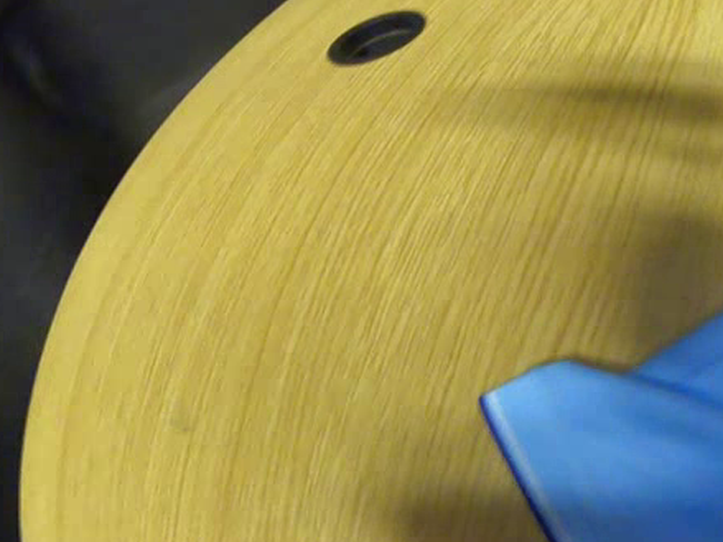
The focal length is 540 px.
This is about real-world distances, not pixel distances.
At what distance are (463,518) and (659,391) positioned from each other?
7.3 cm

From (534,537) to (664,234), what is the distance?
4.56 inches

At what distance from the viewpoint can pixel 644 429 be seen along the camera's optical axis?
0.122m

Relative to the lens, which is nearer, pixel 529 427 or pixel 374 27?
pixel 529 427

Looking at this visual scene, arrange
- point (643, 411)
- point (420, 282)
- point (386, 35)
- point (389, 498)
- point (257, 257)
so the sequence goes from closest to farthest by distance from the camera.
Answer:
point (643, 411) → point (389, 498) → point (420, 282) → point (257, 257) → point (386, 35)

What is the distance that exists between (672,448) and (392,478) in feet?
0.286

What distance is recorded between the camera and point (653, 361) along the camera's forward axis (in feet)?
0.431

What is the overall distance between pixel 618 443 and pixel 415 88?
198mm

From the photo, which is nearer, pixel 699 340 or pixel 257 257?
pixel 699 340

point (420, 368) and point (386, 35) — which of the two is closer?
point (420, 368)

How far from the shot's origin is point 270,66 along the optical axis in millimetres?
326

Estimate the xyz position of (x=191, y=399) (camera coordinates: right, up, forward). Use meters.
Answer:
(-0.078, -0.054, 0.216)

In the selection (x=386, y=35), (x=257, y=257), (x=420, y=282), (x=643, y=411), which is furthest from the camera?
(x=386, y=35)

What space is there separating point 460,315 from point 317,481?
0.080m

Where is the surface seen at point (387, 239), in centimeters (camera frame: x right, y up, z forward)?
(0.9, 1.3, 19.9)

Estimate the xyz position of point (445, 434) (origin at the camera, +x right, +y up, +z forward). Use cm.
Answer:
(2.4, -5.6, 15.3)

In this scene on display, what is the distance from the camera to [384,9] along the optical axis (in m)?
0.304

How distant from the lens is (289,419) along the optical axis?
18.5 cm

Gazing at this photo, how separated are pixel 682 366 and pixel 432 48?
216 mm

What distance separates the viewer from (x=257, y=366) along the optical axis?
0.666ft

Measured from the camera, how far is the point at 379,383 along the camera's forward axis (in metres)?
0.172

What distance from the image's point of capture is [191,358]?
22.6 cm

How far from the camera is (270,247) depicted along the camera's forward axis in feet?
0.752
